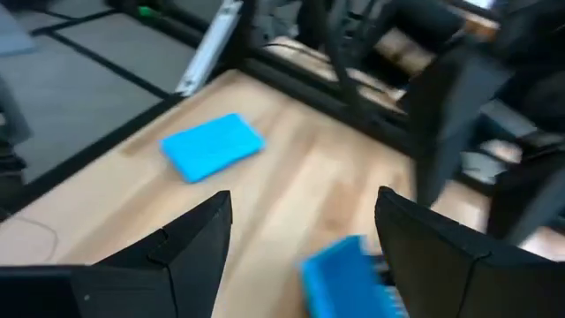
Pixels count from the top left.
Q: Check the distance from my fingertips to the top blue sponge at pixel <207, 147>. (Unit: centimetres)
A: ~24.4 centimetres
